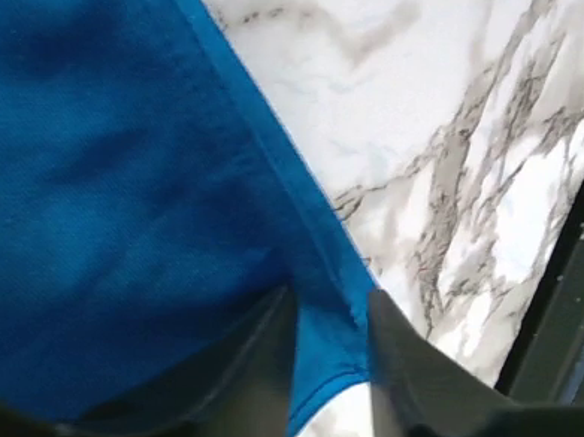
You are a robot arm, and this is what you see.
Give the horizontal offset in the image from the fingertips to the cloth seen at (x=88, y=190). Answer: Left: 1.7 inches
